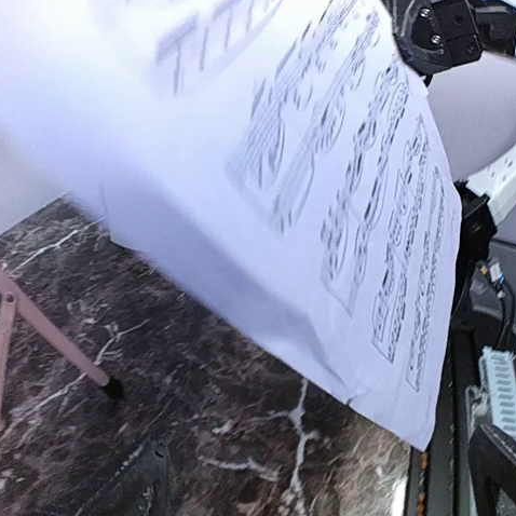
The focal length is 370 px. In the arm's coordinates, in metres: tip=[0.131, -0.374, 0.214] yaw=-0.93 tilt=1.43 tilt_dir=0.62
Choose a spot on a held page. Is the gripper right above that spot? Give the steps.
Held page: at (334, 192)
Spot straight below the gripper: below the picture
Error right in the picture ≈ -0.001 m
Error up in the picture ≈ 0.063 m
Picture right, in the arm's axes = (cos(yaw), sin(yaw)) = (cos(-0.93), sin(-0.93)) = (0.598, -0.802)
Picture up, in the arm's axes = (-sin(yaw), cos(yaw)) = (0.802, 0.598)
Move = error right × picture right + error up × picture up = -0.001 × (0.598, -0.802) + 0.063 × (0.802, 0.598) = (0.050, 0.038) m
New position = tip + move = (0.131, -0.374) + (0.050, 0.038) = (0.181, -0.336) m
Length of the move = √(0.050² + 0.038²) = 0.063 m
Lined up (within 0.02 m)? 0.063 ≥ 0.02, so no
